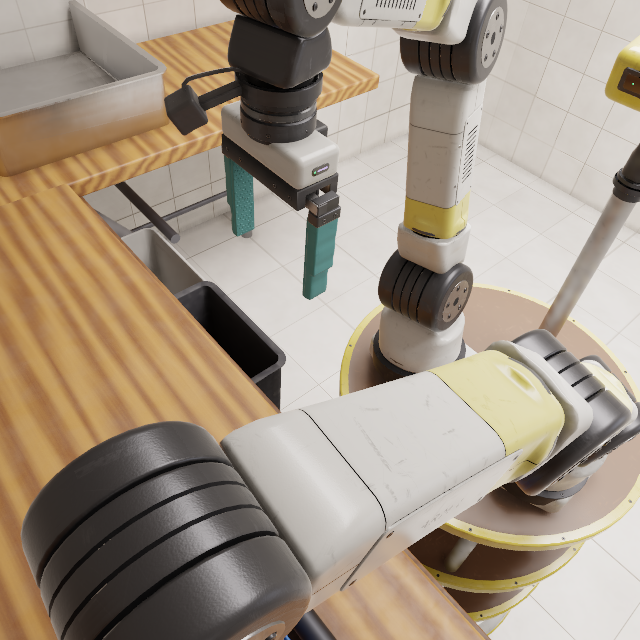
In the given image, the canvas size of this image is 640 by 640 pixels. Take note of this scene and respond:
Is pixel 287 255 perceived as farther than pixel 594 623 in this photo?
Yes

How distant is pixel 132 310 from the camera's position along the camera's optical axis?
3.643ft

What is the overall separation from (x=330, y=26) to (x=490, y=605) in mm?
2358

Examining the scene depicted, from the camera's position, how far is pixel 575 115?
284.4 centimetres

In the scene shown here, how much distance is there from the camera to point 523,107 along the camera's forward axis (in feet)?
9.978

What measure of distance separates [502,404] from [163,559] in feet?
0.663

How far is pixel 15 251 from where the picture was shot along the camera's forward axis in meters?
1.200

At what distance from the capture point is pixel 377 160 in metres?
3.176

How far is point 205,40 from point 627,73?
168.4 centimetres

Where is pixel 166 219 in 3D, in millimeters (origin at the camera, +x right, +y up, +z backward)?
(-628, 411, -2265)

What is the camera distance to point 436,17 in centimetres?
54.4

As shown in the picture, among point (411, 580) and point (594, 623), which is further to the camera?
point (594, 623)

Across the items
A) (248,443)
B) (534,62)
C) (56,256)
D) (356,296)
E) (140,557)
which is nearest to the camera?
(140,557)

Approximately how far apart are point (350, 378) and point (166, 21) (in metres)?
1.632

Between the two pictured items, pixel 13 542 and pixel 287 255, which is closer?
pixel 13 542

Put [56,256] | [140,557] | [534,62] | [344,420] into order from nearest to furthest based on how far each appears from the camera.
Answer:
[140,557], [344,420], [56,256], [534,62]

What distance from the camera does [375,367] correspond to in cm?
102.6

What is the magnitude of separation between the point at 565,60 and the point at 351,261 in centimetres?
148.9

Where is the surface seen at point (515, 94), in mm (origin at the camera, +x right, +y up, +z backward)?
(1074, 1239, -3042)

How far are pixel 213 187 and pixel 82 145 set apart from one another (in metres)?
1.183

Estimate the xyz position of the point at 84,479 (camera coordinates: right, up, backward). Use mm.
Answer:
(-72, -49, -169)

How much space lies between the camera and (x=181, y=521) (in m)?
0.162

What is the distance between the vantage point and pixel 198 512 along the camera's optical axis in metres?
0.166
